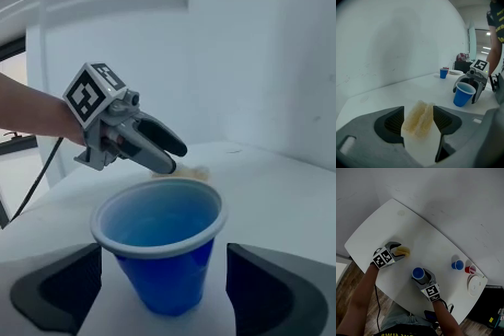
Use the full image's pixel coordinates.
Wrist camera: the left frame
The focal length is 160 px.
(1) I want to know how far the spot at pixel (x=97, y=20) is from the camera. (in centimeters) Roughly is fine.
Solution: About 75 centimeters.
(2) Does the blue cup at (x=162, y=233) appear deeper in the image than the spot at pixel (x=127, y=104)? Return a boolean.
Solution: False
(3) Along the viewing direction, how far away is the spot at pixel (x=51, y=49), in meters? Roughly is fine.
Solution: About 0.75 meters.
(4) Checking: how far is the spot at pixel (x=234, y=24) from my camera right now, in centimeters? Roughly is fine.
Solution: About 45 centimeters.
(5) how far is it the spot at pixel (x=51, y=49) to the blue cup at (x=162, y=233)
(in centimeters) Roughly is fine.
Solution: About 125 centimeters.
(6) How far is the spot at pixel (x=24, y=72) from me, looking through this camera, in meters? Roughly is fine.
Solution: About 0.95 meters.
